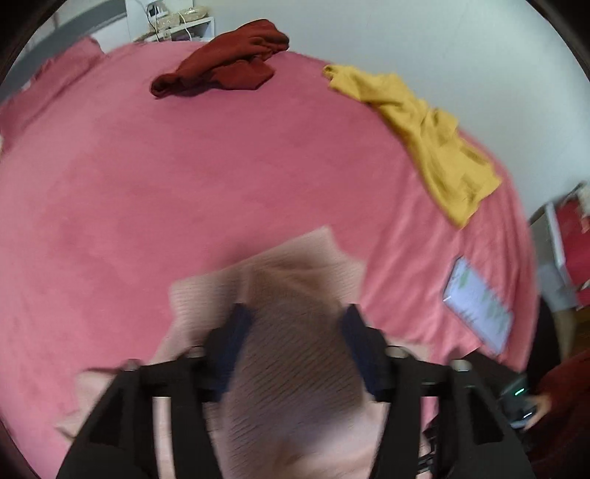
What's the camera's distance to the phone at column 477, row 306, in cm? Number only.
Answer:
22.8
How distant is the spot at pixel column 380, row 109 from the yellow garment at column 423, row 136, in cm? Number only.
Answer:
9.4
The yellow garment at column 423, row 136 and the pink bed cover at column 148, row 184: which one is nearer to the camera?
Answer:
pink bed cover
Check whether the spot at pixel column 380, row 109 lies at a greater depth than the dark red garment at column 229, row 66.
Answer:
Yep.
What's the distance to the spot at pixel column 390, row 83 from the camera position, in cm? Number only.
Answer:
37.2
